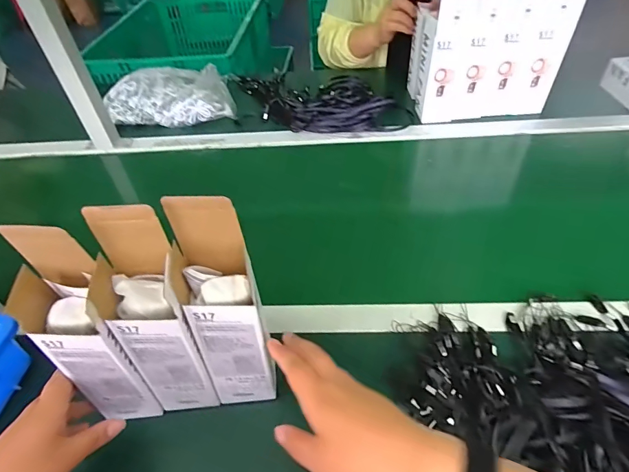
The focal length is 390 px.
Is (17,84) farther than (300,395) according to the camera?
Yes

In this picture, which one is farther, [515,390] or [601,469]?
[515,390]

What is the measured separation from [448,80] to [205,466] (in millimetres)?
768

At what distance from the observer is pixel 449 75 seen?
76.5 cm

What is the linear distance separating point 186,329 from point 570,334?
44.3 cm

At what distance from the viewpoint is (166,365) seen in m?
0.37

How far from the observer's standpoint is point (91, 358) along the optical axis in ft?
1.10

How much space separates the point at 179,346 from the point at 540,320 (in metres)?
0.42

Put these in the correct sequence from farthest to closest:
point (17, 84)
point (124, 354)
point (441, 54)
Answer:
point (17, 84)
point (441, 54)
point (124, 354)

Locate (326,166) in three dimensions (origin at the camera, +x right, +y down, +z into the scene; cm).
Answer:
(2.1, -12.1, 67.7)

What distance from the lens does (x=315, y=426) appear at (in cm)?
29.3

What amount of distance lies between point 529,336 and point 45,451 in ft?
1.64

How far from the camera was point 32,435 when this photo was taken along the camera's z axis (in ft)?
1.02

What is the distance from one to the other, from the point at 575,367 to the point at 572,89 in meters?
1.73

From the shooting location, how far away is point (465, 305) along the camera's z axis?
51.1 centimetres

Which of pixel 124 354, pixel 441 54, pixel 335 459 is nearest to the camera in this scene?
pixel 335 459

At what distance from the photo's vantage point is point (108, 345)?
0.32 m

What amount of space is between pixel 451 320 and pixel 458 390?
0.305 ft

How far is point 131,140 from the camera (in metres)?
0.87

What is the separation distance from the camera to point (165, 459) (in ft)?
1.46

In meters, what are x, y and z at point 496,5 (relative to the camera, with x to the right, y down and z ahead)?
(0.312, -0.395, 0.674)

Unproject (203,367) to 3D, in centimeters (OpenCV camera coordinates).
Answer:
(-10.9, 12.9, 38.2)

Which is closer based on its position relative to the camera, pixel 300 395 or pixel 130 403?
pixel 300 395
